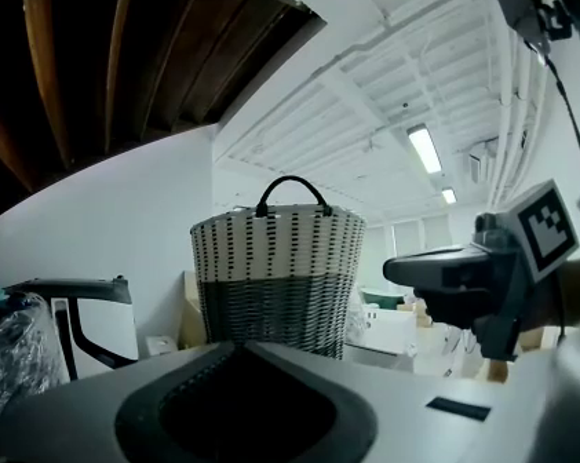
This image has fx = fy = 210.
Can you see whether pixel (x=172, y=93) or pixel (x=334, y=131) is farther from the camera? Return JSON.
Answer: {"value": "pixel (x=334, y=131)"}
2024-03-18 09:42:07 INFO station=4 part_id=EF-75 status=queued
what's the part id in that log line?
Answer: the part id is EF-75.
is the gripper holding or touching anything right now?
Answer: it doesn't look like the gripper is holding anything.
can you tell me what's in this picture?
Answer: a two-tone woven basket with a dark handle stands on a pale table in a white-walled workshop, with a robot arm part bearing a black and white marker off to the right.
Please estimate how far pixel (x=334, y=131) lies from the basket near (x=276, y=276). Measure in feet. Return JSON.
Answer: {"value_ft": 7.5}
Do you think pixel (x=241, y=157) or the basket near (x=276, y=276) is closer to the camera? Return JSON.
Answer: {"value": "basket near (x=276, y=276)"}
